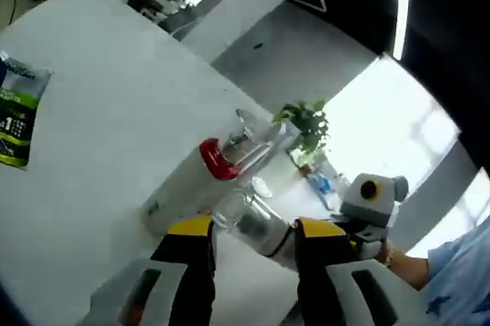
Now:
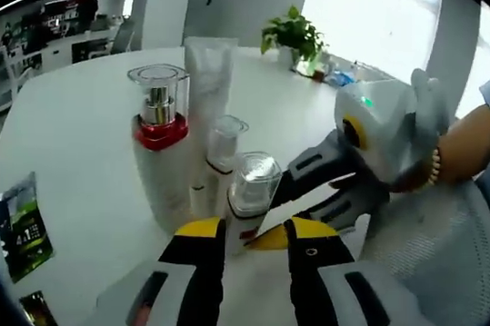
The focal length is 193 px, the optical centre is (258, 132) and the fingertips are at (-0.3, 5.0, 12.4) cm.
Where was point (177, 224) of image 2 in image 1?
[170, 224]
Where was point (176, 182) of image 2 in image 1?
[193, 204]
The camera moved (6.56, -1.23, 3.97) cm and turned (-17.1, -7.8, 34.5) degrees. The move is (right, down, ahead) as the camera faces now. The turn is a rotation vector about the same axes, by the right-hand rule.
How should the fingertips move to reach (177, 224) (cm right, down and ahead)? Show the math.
In image 1: (170, 224)
Lens distortion: too large to triangulate
Depth by eye ≈ 16.8 cm
Right of the camera ≈ -8.3 cm
Down from the camera ≈ 9.4 cm
Offset = (right, down, depth) - fingertips = (-8.3, 9.4, 16.8) - (-0.3, 5.0, 12.4) = (-8.0, 4.4, 4.4) cm
Between the fingers? no
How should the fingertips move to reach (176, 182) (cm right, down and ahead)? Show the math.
In image 1: (193, 204)
Lens distortion: too large to triangulate
Depth by eye ≈ 14.3 cm
Right of the camera ≈ -6.7 cm
Down from the camera ≈ 4.1 cm
Offset = (right, down, depth) - fingertips = (-6.7, 4.1, 14.3) - (-0.3, 5.0, 12.4) = (-6.4, -0.9, 1.9) cm
Between the fingers? no
